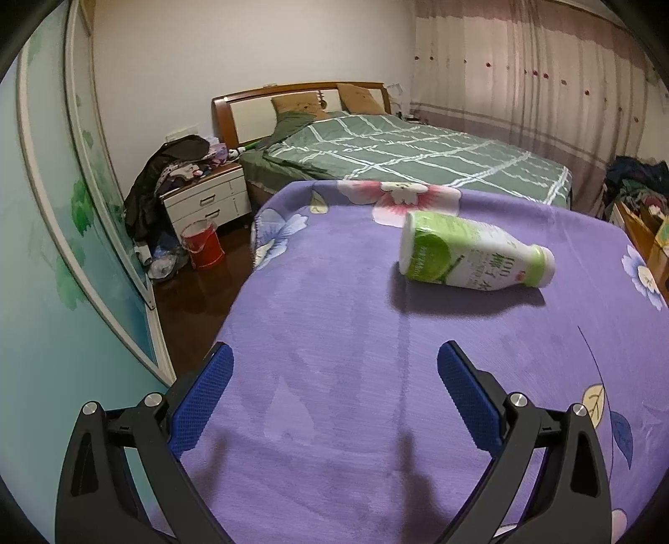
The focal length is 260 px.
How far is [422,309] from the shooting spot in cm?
19.2

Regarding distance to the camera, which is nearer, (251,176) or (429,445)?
(429,445)

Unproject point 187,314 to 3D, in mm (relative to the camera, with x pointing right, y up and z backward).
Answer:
(-774, -210, -1219)

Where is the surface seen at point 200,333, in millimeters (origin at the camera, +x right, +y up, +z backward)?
(-643, -283, -1121)

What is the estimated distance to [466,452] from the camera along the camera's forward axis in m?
0.10

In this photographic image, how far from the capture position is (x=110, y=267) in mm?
818

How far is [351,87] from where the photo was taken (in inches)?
79.23

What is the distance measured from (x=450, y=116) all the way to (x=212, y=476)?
346.5 cm

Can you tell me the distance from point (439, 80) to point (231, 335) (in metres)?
3.48

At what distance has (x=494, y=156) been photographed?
125.6 cm

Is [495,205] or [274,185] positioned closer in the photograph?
[495,205]

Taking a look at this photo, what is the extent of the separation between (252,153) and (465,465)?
1.86 m

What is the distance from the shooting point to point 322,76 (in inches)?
74.87

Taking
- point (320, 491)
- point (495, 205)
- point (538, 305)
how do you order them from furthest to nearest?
point (495, 205), point (538, 305), point (320, 491)

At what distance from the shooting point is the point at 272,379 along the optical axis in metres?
0.16

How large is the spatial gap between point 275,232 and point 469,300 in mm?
244

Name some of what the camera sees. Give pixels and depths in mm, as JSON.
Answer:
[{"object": "purple flowered table cover", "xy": [335, 318], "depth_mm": 193}]

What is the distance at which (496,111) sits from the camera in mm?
1984
